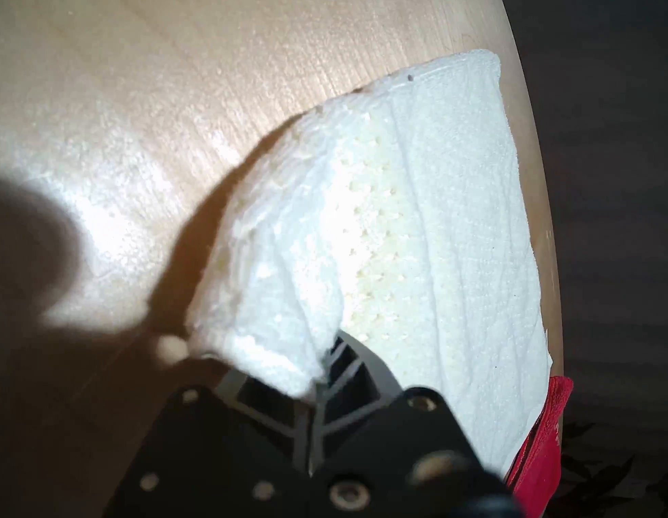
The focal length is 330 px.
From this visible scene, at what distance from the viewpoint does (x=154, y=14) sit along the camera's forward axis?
77mm

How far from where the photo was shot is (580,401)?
1.211 meters

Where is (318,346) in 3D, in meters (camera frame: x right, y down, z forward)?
(-0.004, 0.027, 0.103)

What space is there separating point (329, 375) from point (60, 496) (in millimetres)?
78

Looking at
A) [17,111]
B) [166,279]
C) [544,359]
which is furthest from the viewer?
[544,359]

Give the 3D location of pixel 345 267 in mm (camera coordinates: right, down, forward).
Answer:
(4, 3, 124)

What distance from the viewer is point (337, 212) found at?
119 millimetres

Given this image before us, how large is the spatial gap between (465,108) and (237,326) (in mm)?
196

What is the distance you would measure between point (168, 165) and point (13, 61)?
4.5 centimetres

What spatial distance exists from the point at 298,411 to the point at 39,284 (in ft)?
0.220

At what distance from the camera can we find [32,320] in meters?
0.063

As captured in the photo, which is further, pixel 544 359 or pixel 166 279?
pixel 544 359

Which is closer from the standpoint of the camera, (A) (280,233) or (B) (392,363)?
(A) (280,233)

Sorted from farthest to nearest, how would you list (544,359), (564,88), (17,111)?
(564,88) → (544,359) → (17,111)

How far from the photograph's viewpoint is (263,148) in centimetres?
10.7

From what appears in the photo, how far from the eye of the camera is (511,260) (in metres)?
0.262

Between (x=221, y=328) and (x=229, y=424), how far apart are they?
23 mm

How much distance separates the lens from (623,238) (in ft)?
2.807

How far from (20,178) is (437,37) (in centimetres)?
23.5

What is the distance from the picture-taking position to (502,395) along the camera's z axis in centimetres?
26.0

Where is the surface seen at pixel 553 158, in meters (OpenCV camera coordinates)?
(0.617, -0.276, 0.873)

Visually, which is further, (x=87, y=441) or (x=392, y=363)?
(x=392, y=363)

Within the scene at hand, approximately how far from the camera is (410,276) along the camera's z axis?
0.495 feet
